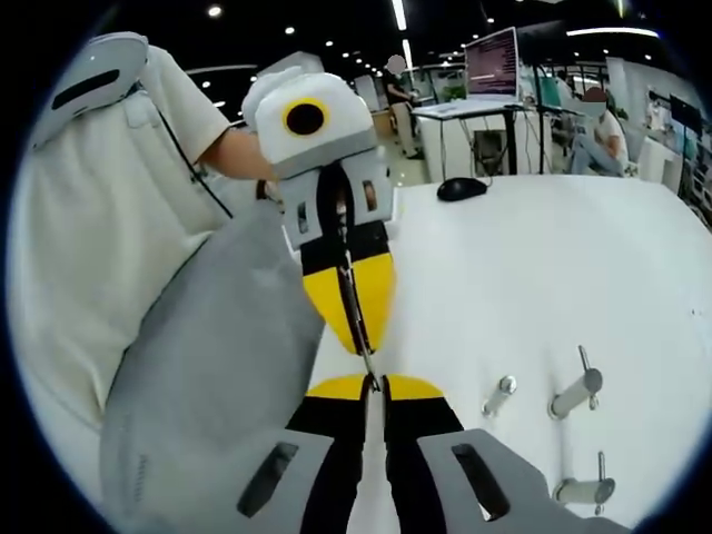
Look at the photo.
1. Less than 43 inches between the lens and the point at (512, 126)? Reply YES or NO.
YES
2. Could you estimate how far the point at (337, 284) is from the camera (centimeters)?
12.2 centimeters
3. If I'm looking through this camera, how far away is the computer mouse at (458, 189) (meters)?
0.424 meters
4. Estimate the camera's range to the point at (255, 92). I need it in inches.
4.6 inches
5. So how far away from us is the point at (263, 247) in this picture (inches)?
11.0 inches
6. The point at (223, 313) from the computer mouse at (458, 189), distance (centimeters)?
44.5 centimeters
